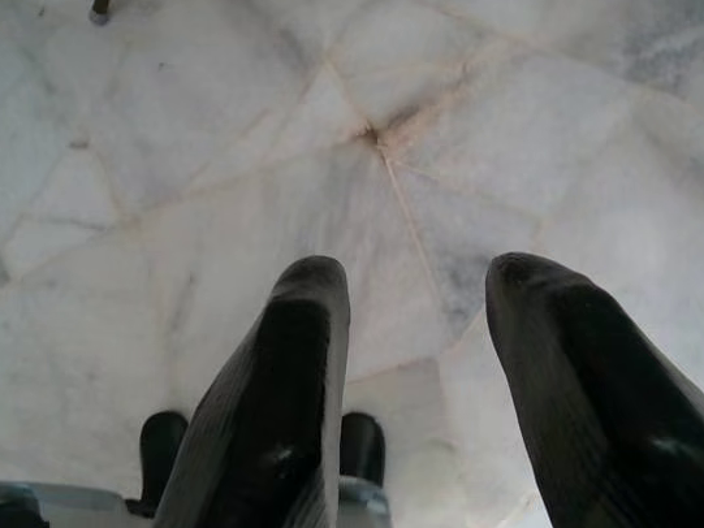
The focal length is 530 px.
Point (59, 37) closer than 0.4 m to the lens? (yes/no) No.
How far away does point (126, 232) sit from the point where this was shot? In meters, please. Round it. 0.78 m.
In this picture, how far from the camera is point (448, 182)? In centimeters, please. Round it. 71 cm.
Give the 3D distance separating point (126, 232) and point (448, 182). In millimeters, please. 474 mm.
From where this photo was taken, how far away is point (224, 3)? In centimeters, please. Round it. 86 cm.
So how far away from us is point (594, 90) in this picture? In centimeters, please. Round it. 71 cm.
